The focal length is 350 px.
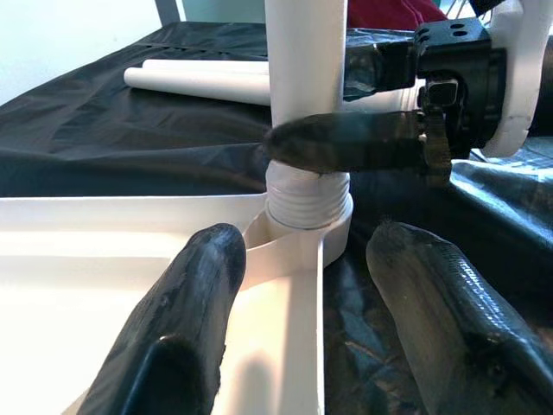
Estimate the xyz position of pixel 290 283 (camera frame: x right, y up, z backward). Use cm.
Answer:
(0.6, -4.5, -21.2)

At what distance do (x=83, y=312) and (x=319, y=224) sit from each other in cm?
15.1

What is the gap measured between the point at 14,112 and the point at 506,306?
590 millimetres

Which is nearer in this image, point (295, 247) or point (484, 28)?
point (484, 28)

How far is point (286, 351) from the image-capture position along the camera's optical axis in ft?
0.603

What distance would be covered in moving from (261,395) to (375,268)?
0.108 m

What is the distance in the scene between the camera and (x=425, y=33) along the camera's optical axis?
6.22 inches

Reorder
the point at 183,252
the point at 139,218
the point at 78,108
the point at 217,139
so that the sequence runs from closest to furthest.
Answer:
the point at 183,252, the point at 139,218, the point at 217,139, the point at 78,108

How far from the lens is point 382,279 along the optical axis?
0.094 meters

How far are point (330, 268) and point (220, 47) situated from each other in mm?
560

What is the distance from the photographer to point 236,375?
0.576 feet

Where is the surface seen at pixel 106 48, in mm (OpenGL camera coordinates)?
(-336, 310, -666)

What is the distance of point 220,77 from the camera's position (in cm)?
42.1

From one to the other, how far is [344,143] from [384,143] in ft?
0.069

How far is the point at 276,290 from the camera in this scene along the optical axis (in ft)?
0.687

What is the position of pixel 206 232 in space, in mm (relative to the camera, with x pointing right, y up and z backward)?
(-20, -6, -93)

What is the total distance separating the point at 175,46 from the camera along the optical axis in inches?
27.11

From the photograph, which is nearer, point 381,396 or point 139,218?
point 381,396

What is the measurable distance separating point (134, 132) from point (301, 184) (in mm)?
294

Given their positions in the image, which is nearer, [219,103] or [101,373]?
[101,373]

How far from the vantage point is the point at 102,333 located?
0.197 m

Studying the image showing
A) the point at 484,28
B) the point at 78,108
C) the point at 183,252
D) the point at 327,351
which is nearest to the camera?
the point at 183,252

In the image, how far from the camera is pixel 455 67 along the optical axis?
0.455 ft
